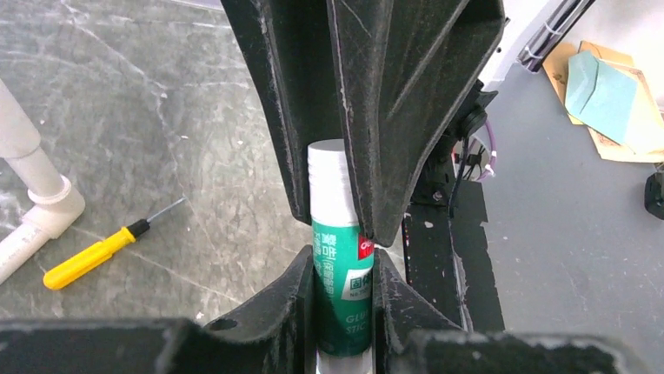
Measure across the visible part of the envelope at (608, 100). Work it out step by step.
Real size ≈ 14.3 cm
Edges: (569, 76), (630, 114)
Size in pixels = √((630 − 569)² + (114 − 76)²) = 72 px
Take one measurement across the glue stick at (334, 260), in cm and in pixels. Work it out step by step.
Real size ≈ 1.8 cm
Edges: (314, 262), (373, 259)
Size in pixels = √((373 − 314)² + (262 − 259)²) = 59 px
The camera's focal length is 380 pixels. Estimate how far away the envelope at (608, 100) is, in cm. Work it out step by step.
Distance = focal length × real size / size in pixels = 380 × 14.3 / 72 = 75.5 cm
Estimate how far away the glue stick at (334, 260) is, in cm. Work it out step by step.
Distance = focal length × real size / size in pixels = 380 × 1.8 / 59 = 11.6 cm
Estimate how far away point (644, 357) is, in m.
0.48
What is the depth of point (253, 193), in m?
0.46
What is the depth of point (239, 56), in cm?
56.1
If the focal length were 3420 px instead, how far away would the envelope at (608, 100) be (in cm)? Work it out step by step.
Distance = focal length × real size / size in pixels = 3420 × 14.3 / 72 = 679.2 cm
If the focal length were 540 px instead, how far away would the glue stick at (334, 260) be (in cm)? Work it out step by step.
Distance = focal length × real size / size in pixels = 540 × 1.8 / 59 = 16.5 cm
